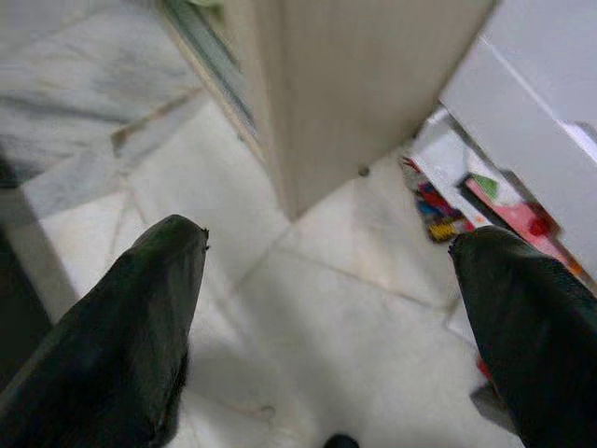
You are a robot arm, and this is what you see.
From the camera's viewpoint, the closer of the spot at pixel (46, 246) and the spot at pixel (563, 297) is the spot at pixel (563, 297).
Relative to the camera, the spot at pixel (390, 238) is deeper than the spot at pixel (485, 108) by 23.2 centimeters.
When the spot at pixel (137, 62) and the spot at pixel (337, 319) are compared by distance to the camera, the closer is the spot at pixel (337, 319).
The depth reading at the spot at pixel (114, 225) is 71.1 centimeters.
